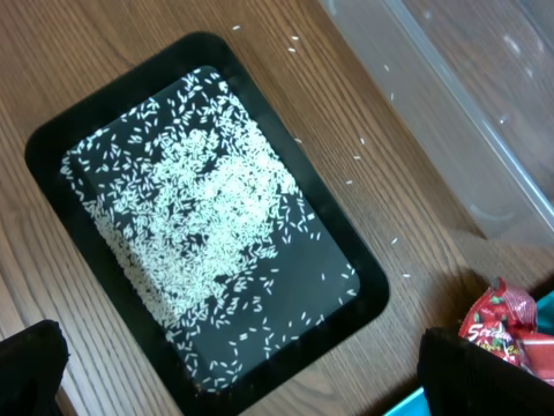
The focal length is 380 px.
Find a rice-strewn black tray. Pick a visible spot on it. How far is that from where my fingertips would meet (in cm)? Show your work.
Where the fingertips would meet: pixel (239, 341), depth: about 9.5 cm
Rice-strewn black tray: pixel (307, 294), depth: about 32.3 cm
Forward = object depth - fingertip depth = 32.3 - 9.5 = 22.8 cm
Right of the fingertips: about 5.6 cm
Down from the fingertips: about 3.9 cm
Distance = sqrt(forward^2 + right^2 + down^2) = sqrt(22.8^2 + 5.6^2 + 3.9^2) = 23.8 cm
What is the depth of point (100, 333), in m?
0.320
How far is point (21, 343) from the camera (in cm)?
7.8
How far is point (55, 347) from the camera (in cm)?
9.1
